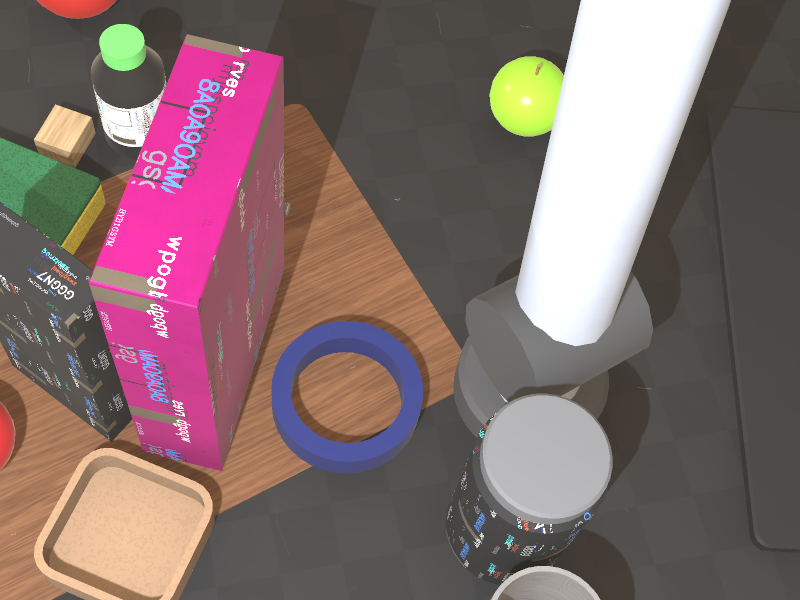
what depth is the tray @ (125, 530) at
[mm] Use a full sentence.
From the lens, the tray @ (125, 530) is about 750 millimetres away.
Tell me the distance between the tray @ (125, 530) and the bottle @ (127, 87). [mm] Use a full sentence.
The tray @ (125, 530) and the bottle @ (127, 87) are 301 millimetres apart.
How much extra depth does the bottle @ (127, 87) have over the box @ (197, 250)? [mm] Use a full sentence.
Along the optical axis, the bottle @ (127, 87) is offset behind the box @ (197, 250) by 238 millimetres.
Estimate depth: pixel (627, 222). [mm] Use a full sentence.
Relative to the camera, pixel (627, 222) sits at a depth of 584 millimetres.
